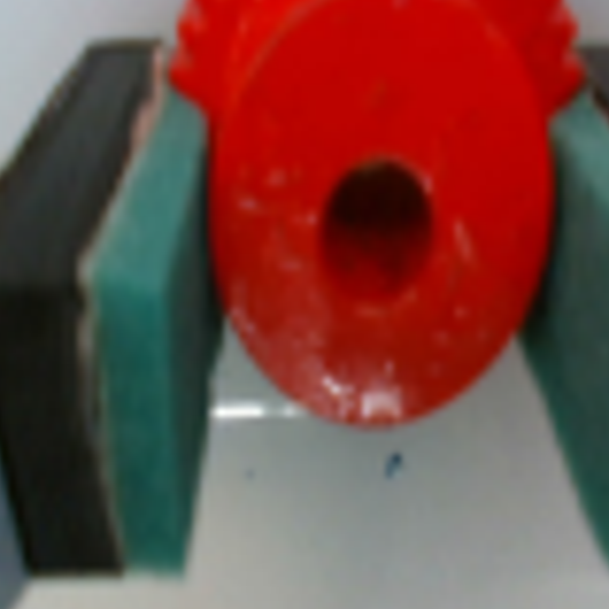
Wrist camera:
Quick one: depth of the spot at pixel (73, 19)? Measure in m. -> Approx. 0.285 m.
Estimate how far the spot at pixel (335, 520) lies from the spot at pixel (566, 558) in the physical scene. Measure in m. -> Approx. 0.170 m.
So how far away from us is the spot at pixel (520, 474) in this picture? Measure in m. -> Approx. 0.325 m.
